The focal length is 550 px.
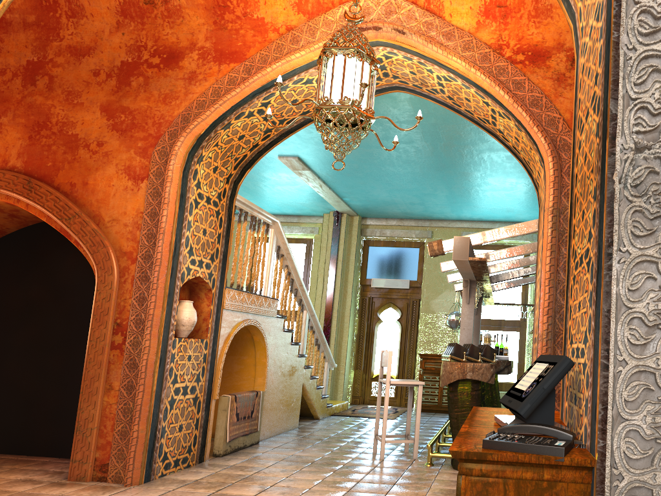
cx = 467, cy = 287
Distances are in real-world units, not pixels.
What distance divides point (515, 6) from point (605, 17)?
3539 mm

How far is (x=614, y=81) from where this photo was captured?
185cm

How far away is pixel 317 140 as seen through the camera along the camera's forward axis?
8.38 m

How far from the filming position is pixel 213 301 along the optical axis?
6.16m

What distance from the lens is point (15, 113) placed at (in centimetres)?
559

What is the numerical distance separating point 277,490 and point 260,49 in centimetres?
428

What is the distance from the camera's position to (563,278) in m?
4.95

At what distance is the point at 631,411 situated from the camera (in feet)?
5.29

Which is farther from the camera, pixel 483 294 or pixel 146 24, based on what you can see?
pixel 483 294

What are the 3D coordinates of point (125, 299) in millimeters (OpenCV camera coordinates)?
(-3233, 114, 5270)

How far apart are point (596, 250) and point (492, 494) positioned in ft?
2.96

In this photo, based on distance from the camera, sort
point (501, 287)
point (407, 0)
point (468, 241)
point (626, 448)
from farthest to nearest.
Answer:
point (501, 287), point (468, 241), point (407, 0), point (626, 448)

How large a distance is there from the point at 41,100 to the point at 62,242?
1561mm

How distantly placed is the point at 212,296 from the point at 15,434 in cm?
258

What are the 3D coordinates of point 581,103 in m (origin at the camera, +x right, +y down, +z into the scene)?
(0.56, -0.88, 2.64)

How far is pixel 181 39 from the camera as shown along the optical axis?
18.1 ft

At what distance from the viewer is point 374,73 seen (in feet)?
14.3

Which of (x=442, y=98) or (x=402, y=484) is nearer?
(x=402, y=484)

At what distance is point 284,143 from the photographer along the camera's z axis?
28.2 feet

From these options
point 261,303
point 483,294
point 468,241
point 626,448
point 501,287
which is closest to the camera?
point 626,448

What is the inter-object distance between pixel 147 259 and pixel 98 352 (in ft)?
3.17

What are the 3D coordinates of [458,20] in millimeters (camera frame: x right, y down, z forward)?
(-87, -2564, 5281)

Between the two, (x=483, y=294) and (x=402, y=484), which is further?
(x=483, y=294)
